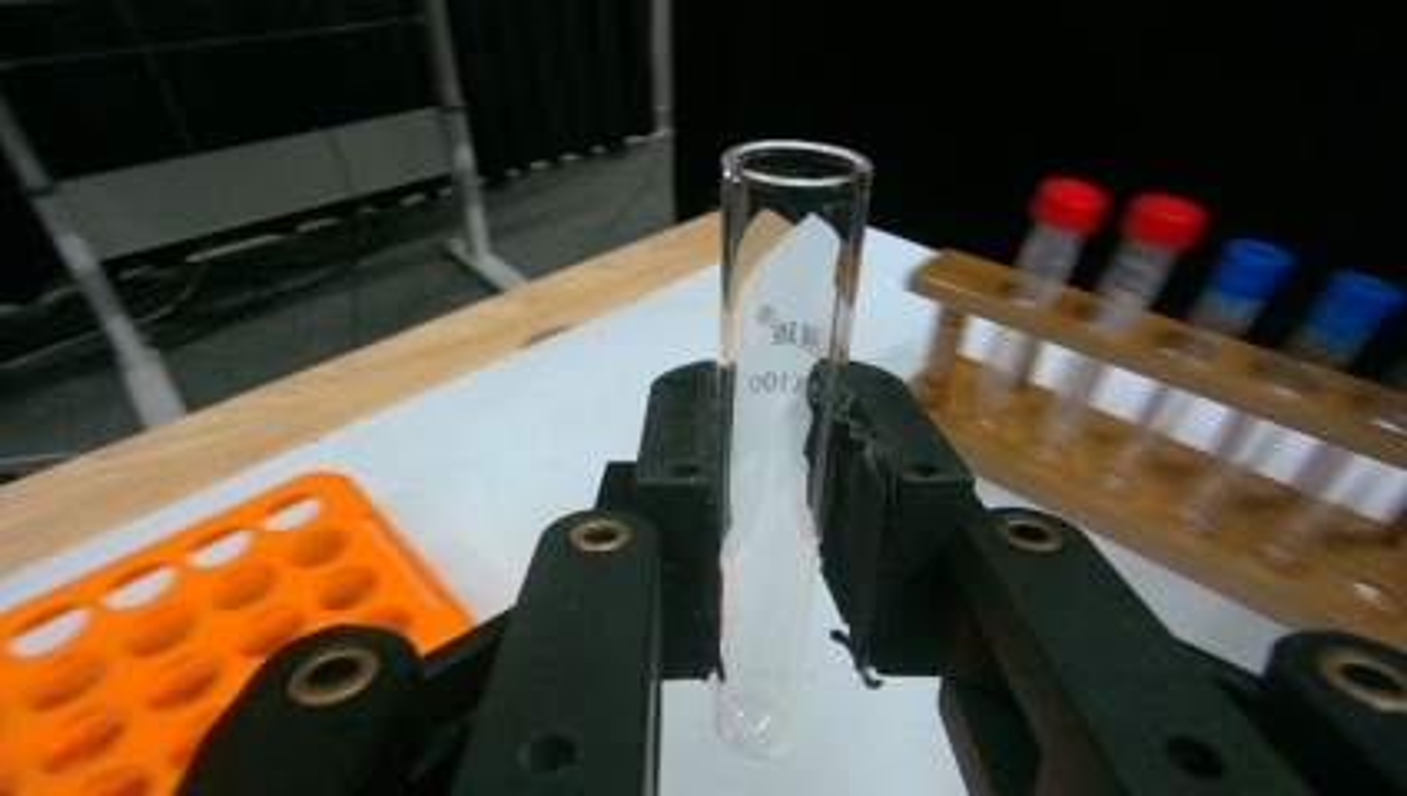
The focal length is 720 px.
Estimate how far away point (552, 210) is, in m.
2.113
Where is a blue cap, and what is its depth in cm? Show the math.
Pixel: (1252, 263)
Edges: (1242, 298), (1261, 242)
Size in the image = √((1261 − 1242)² + (298 − 242)²) = 59 px
Physical size ≈ 1.9 cm
Distance from the camera = focal length × physical size ÷ size in the image = 720 × 1.9 ÷ 59 = 23.2 cm
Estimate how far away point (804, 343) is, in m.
0.069
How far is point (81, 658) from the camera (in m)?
0.198
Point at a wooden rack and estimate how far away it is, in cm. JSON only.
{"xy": [1342, 588], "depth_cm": 26.2}
